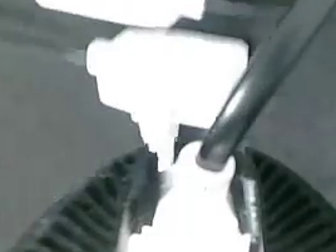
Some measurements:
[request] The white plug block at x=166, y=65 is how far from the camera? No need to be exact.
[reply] Around 0.20 meters.
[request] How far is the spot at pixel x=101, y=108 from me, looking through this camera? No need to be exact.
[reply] Around 0.25 meters.
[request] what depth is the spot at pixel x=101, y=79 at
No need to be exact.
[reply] Around 0.21 meters.
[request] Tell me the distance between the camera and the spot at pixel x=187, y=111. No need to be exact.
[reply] Around 0.21 meters.
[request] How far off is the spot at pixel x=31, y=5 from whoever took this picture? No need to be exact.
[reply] Around 0.24 meters.
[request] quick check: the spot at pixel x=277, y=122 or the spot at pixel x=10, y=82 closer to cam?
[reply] The spot at pixel x=277, y=122.
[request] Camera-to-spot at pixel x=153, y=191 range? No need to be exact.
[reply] Around 0.12 meters.
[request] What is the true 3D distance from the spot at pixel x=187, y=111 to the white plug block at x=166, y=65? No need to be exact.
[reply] Around 0.02 meters.
